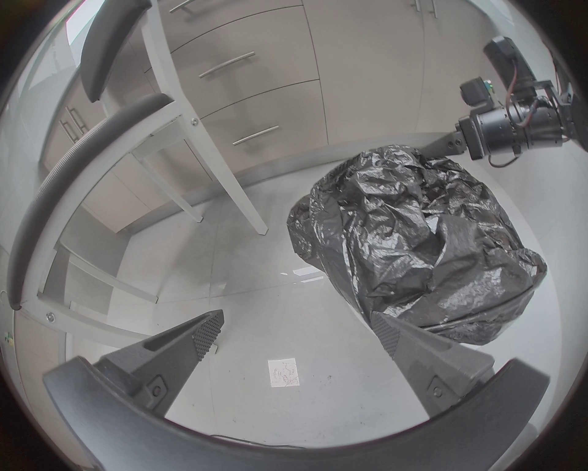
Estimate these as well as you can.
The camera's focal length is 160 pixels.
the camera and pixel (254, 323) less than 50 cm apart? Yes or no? yes
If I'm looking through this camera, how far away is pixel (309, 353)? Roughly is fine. The camera is 29 cm from pixel (309, 353).
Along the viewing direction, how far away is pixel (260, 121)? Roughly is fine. It's roughly 42 cm from the lens.
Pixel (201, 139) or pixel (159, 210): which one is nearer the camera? Pixel (201, 139), it seems.
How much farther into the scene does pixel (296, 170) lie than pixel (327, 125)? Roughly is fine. 20 cm.
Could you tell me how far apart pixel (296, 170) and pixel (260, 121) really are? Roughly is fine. About 27 cm apart.
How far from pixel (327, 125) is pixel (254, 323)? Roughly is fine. Around 63 cm, point to point.
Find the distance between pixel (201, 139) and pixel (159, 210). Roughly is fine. Roughly 70 cm.
